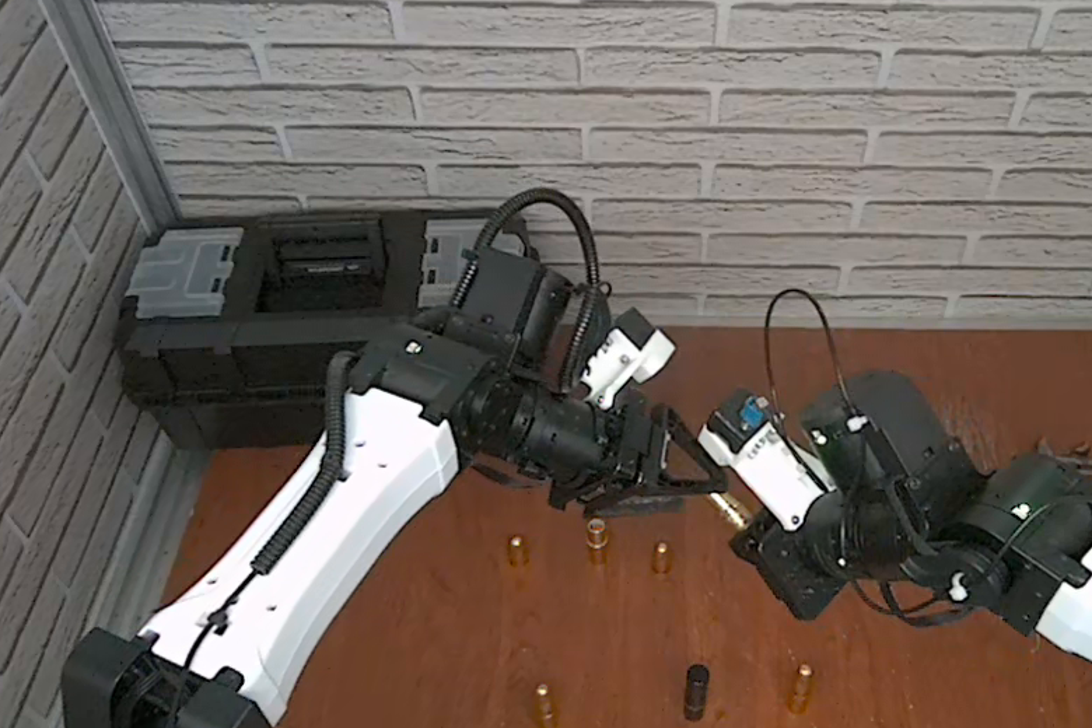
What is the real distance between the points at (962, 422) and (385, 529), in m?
0.785
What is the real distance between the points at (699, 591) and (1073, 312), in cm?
62.3
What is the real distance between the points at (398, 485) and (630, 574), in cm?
51.5
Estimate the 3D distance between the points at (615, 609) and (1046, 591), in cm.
56.0
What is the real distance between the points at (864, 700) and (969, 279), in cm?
55.2
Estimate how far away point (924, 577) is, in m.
0.543
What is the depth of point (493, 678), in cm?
94.5
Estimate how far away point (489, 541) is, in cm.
103.6
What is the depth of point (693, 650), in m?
0.963
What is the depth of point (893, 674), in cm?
94.8
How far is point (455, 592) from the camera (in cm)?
99.8
